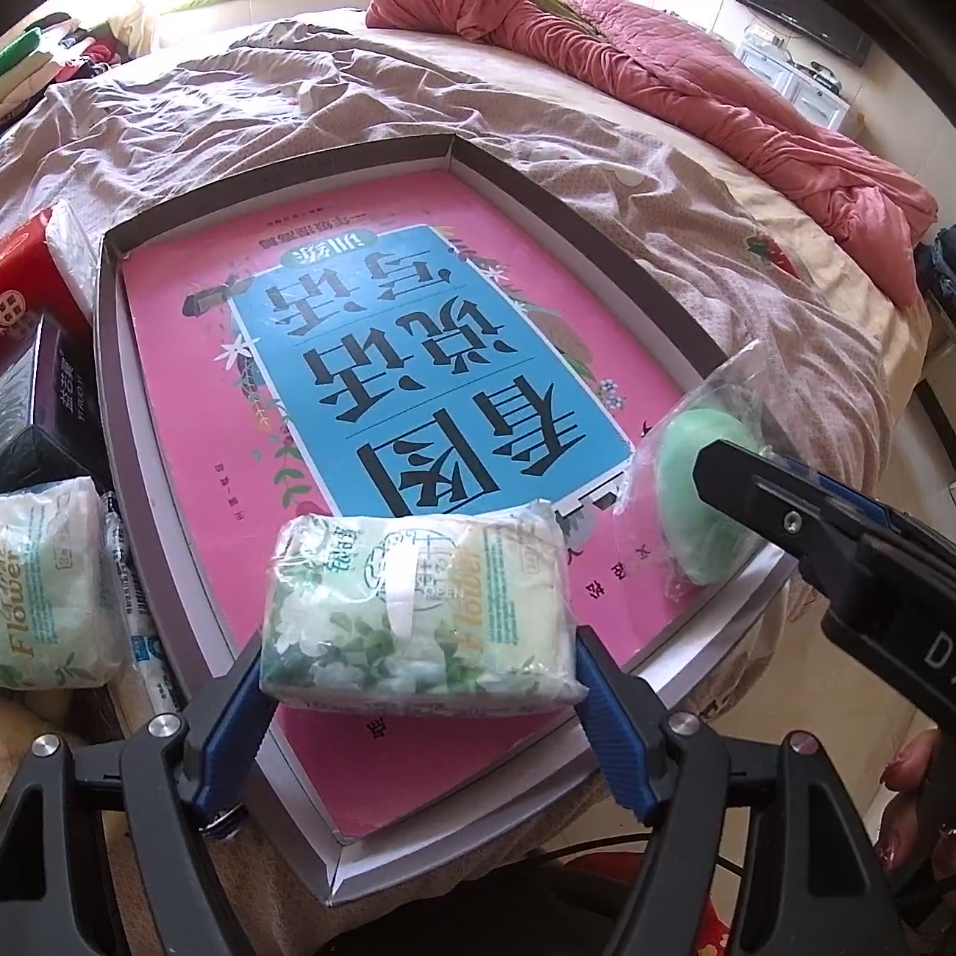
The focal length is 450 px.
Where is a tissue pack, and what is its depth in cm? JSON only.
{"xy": [418, 611], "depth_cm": 9.6}
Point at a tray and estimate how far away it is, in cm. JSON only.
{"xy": [579, 243], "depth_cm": 19.2}
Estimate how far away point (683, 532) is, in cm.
13.4
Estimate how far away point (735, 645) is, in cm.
11.0
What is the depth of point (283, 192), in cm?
20.3
